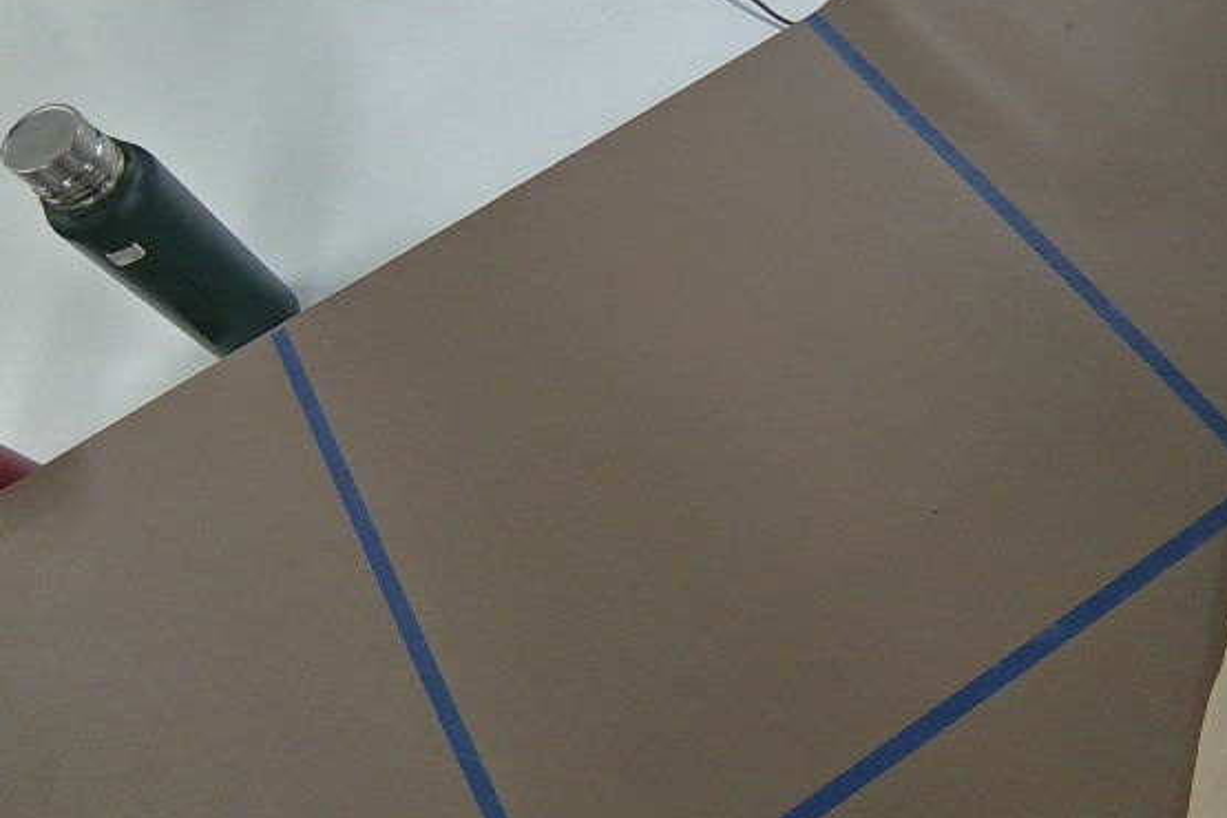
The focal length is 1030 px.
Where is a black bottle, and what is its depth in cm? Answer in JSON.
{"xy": [158, 250], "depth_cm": 62.0}
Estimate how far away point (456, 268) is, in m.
0.636
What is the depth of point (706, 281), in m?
0.605
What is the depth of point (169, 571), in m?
0.570
